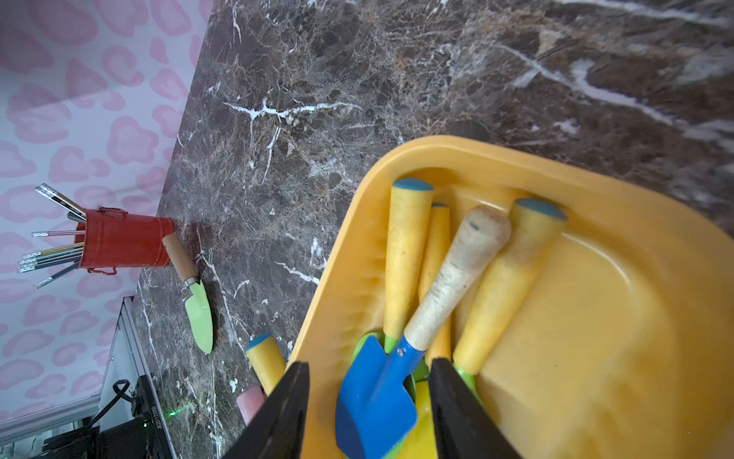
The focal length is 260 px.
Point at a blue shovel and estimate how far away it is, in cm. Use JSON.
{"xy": [375, 419], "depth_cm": 18.4}
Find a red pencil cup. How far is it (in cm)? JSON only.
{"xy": [123, 238], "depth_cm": 43.0}
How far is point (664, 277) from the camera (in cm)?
11.0
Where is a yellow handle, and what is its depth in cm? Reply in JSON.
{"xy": [536, 217], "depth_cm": 12.4}
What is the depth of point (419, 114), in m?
0.21
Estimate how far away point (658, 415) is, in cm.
10.1
